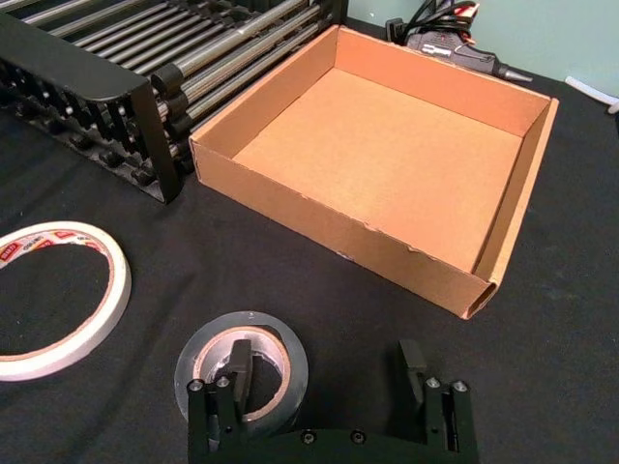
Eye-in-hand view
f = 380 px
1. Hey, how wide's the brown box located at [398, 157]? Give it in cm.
about 20 centimeters
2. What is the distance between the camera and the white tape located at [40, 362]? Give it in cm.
about 18 centimeters
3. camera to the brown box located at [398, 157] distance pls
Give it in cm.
about 30 centimeters
